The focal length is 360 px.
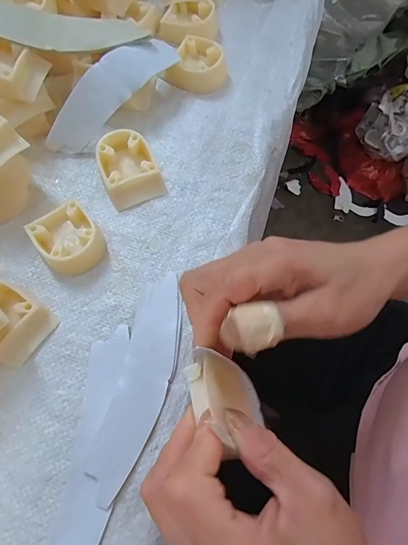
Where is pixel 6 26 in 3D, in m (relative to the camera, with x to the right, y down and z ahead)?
(-0.153, -0.191, 0.277)

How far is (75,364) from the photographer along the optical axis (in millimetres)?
256

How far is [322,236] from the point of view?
108.5 cm

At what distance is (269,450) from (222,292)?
75mm

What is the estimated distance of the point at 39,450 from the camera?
23.6 cm

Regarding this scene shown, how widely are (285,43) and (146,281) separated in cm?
28.3

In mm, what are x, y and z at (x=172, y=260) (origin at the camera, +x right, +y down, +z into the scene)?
(-25, -9, 284)

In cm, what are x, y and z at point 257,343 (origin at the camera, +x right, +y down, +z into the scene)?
(2.5, 3.3, 16.6)

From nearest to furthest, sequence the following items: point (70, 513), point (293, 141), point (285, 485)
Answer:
1. point (285, 485)
2. point (70, 513)
3. point (293, 141)

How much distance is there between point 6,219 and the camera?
29.3 centimetres

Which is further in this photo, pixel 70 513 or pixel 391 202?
pixel 391 202

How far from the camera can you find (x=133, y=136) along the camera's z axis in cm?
29.6

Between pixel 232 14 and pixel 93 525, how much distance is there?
460 millimetres

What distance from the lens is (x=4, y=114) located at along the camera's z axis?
292 millimetres

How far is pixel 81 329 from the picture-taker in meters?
0.265

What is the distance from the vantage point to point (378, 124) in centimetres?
97.9

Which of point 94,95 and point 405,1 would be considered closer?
point 94,95

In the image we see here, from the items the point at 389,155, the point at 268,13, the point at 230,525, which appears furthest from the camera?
the point at 389,155

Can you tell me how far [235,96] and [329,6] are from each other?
2.274 ft

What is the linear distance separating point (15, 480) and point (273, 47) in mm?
427

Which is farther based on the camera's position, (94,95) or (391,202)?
(391,202)

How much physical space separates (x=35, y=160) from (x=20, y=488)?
0.824 feet

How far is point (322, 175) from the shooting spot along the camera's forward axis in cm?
113.7
